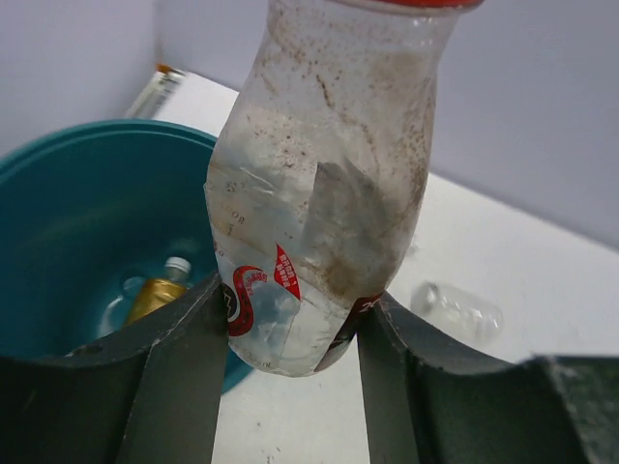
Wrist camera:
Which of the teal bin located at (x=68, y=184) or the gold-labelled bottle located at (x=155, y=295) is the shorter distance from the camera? The teal bin
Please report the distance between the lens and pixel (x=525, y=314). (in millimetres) 677 mm
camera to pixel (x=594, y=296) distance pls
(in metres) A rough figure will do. 0.74 m
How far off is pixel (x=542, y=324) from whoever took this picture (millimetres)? 676 mm
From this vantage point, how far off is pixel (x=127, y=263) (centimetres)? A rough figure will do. 49 cm
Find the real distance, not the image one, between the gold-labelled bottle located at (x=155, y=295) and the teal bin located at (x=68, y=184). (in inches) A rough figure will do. 6 in
